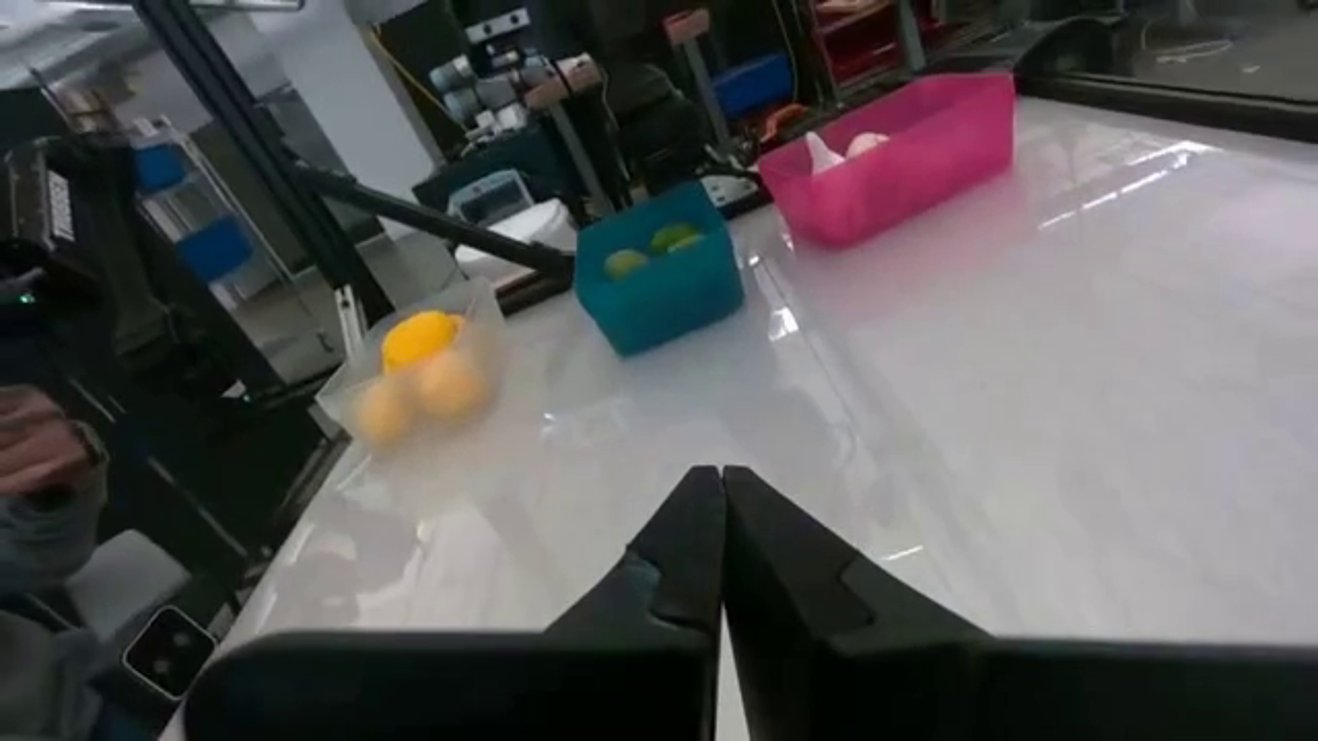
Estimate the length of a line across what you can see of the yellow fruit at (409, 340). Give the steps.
True span ≈ 6.5 cm
Edge pixels: (381, 355), (453, 319)
Apparent span = √((453 − 381)² + (355 − 319)²) = 80 px
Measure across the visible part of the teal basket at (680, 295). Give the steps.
True span ≈ 11.7 cm
Edge pixels: (583, 304), (730, 239)
Apparent span = √((730 − 583)² + (304 − 239)²) = 161 px
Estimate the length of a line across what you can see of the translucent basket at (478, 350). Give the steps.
True span ≈ 16.0 cm
Edge pixels: (327, 413), (503, 337)
Apparent span = √((503 − 327)² + (413 − 337)²) = 192 px
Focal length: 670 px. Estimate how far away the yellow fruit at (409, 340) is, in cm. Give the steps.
Distance from the camera = focal length × true span / apparent span = 670 × 6.5 / 80 = 54.4 cm
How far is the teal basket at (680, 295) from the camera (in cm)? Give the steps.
Distance from the camera = focal length × true span / apparent span = 670 × 11.7 / 161 = 48.7 cm
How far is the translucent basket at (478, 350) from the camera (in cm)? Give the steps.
Distance from the camera = focal length × true span / apparent span = 670 × 16.0 / 192 = 55.8 cm
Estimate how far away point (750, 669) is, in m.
0.086
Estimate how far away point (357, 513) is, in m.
0.485
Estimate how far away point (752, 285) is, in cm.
54.7
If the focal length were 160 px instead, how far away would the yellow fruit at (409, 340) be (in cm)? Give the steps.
Distance from the camera = focal length × true span / apparent span = 160 × 6.5 / 80 = 13.0 cm
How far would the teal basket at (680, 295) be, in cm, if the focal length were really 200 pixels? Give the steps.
Distance from the camera = focal length × true span / apparent span = 200 × 11.7 / 161 = 14.5 cm
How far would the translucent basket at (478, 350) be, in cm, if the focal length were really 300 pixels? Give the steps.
Distance from the camera = focal length × true span / apparent span = 300 × 16.0 / 192 = 25.0 cm
